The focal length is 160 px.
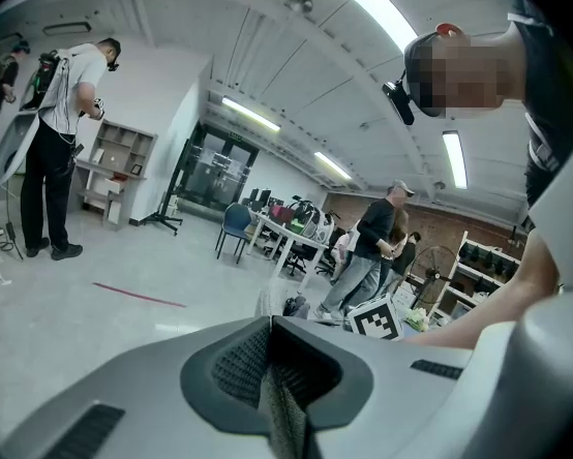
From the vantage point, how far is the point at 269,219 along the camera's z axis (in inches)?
100.74

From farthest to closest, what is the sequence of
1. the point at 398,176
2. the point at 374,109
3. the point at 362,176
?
the point at 362,176
the point at 398,176
the point at 374,109

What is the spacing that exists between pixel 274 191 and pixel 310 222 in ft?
12.023

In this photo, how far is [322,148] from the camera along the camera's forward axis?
384.6 centimetres

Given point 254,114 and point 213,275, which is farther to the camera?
point 254,114

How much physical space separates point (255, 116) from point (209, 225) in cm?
282.0

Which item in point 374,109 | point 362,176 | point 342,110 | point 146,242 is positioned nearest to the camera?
point 146,242

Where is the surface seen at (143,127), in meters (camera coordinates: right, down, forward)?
(-1.955, -1.494, 1.479)

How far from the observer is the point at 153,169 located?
5.904 ft

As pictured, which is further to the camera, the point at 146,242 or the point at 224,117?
the point at 224,117

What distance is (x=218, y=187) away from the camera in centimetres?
474.4

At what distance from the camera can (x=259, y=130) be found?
13.059ft

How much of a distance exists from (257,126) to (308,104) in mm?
1889

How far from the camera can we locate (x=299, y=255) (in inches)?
118.51

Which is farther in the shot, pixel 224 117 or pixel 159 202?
pixel 224 117

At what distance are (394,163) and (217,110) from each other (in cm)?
448.7

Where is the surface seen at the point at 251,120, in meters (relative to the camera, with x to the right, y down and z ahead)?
(-0.846, -2.872, 3.614)

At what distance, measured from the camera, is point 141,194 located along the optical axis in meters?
1.738

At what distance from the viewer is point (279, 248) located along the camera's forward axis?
3.695m

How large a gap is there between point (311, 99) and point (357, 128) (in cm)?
100.9

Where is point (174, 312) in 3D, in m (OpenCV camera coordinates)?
(-0.801, 0.597, 0.871)

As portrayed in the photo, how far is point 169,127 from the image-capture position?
169.8 centimetres

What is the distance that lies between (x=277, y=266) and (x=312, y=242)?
0.536 meters
